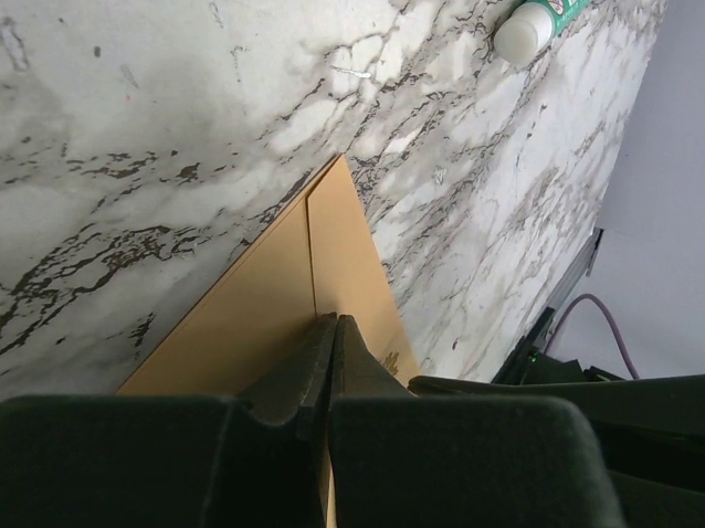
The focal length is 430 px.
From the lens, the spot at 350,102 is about 124mm away.
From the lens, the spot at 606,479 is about 31mm away.
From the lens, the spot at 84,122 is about 73mm away.
